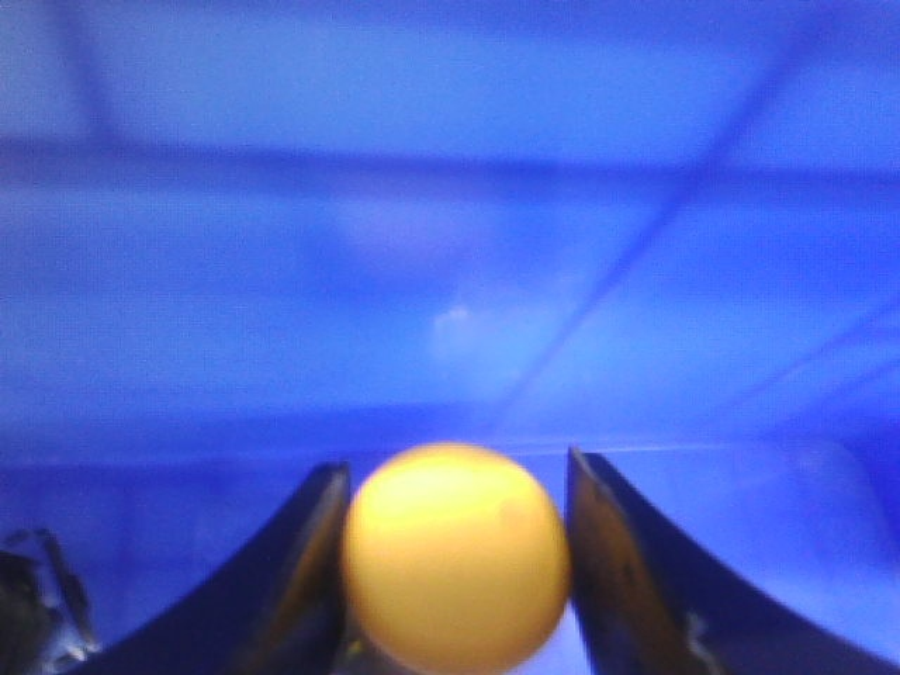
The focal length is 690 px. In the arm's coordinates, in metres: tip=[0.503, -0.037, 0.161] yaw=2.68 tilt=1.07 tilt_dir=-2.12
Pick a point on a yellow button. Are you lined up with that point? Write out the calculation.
Yellow button: pixel (453, 556)
Where the gripper would land if lowered straight down: (459, 510)
Offset right in the image ≈ -0.002 m
Offset up in the image ≈ -0.011 m
Image right, in the arm's axes = (cos(yaw), sin(yaw)) = (cos(2.68), sin(2.68)) = (-0.895, 0.445)
Image up, in the arm's axes = (-sin(yaw), cos(yaw)) = (-0.445, -0.895)
Move = offset right × image right + offset up × image up = -0.002 × (-0.895, 0.445) + (-0.011) × (-0.445, -0.895) = (0.007, 0.009) m
New position = tip + move = (0.503, -0.037) + (0.007, 0.009) = (0.510, -0.028) m
Distance to move = √(0.007² + 0.009²) = 0.011 m
Lined up (within 0.02 m)? 0.011 < 0.02, so yes
